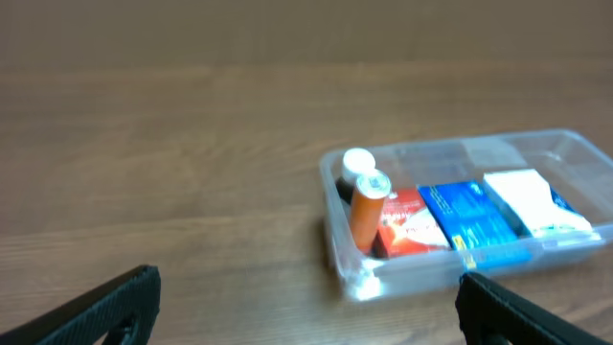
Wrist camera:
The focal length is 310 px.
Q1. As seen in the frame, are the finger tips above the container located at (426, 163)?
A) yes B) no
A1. B

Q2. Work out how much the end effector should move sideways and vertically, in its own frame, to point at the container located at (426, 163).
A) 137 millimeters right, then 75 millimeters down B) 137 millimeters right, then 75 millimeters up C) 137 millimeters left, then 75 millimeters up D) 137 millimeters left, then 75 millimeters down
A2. A

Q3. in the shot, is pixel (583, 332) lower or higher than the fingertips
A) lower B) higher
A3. A

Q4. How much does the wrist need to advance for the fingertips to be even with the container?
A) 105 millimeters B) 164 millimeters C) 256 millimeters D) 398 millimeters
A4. C

